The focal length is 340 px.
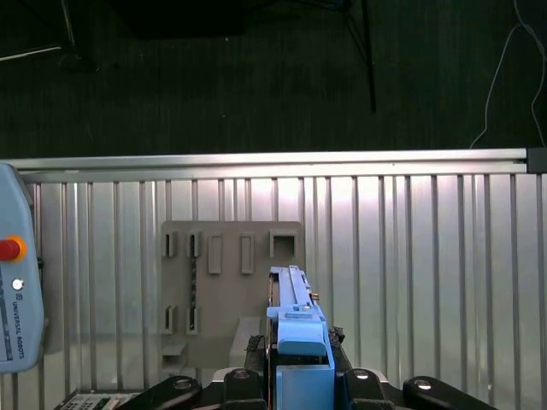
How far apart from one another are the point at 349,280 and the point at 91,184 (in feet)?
1.358

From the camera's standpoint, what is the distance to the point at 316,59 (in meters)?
1.323

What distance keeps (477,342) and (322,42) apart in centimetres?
119.2

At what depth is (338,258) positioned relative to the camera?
0.504 m

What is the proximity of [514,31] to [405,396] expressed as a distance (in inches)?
67.93

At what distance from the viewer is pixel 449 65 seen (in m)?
1.328

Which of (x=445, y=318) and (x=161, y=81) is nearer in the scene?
(x=445, y=318)

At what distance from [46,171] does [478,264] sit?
669mm

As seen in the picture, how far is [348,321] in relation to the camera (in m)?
0.503

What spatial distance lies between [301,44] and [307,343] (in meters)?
1.395

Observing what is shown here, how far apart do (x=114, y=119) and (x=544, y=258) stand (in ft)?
4.577

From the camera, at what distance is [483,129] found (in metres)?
1.323

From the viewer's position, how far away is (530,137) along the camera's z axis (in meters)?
1.324

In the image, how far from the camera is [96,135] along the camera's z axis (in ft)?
4.371

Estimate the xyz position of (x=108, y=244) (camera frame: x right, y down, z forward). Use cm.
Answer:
(-24.8, 5.4, 50.4)

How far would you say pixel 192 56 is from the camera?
133.0 cm

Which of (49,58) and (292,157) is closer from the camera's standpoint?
(292,157)

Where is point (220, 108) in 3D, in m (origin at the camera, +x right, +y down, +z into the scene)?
(-0.207, -0.392, 1.325)

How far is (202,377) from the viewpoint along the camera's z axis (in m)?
0.499

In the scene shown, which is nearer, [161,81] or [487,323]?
[487,323]

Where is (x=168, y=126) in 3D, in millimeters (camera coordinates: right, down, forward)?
(-413, -323, 1328)
